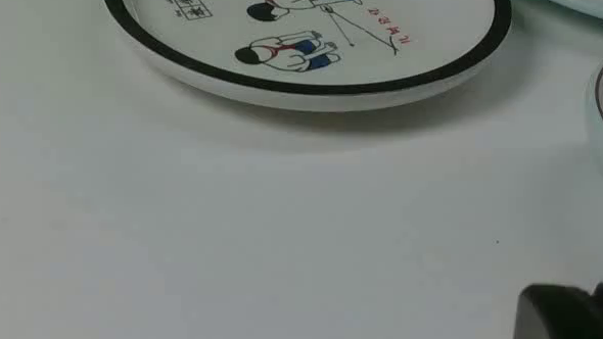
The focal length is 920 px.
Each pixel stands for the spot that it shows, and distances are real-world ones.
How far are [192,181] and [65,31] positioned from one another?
0.407ft

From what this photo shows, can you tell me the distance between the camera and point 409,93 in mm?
372

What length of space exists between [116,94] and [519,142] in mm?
170

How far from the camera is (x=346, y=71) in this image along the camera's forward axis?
40.8cm

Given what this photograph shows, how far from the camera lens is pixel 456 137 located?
0.388m

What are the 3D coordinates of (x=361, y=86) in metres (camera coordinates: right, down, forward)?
(0.024, -0.033, 0.366)

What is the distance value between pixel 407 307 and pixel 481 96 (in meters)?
0.136

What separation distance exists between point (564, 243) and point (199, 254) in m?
0.131

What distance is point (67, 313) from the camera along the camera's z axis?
0.960ft

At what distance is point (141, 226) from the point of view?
0.328m

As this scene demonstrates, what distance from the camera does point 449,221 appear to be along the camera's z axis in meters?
0.346

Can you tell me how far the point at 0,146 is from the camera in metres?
0.355

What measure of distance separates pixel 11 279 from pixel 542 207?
19.5cm

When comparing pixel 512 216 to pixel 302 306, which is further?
pixel 512 216

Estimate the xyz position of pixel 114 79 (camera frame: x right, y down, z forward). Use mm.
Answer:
(-82, -40, 399)

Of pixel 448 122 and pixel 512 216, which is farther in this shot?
pixel 448 122

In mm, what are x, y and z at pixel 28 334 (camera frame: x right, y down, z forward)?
(-85, 51, 285)

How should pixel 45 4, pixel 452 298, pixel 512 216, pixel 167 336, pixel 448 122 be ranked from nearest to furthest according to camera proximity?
pixel 167 336, pixel 452 298, pixel 512 216, pixel 448 122, pixel 45 4

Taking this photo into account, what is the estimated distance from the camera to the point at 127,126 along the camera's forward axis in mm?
372

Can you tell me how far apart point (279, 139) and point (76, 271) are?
10.6cm

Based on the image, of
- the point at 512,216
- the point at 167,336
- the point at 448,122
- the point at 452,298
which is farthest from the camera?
the point at 448,122

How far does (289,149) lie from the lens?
370 millimetres

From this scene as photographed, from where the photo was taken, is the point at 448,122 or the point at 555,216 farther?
the point at 448,122
